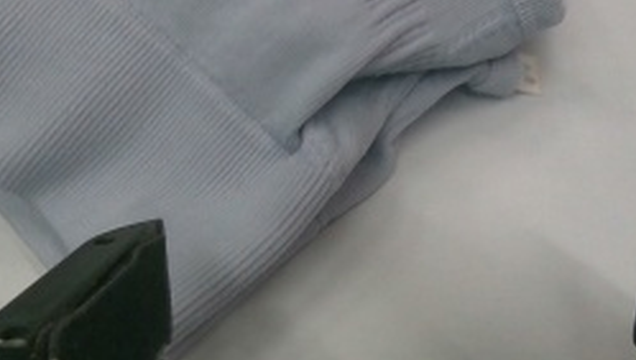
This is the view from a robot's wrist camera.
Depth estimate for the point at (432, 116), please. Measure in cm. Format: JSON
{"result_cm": 17.5}
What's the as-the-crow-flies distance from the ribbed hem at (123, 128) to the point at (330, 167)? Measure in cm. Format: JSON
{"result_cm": 5.4}
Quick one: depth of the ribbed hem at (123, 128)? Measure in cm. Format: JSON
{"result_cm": 14.7}
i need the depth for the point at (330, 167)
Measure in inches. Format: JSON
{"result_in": 5.7}
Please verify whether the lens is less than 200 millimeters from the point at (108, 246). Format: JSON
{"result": true}
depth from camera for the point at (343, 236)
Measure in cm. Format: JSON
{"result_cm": 14.9}
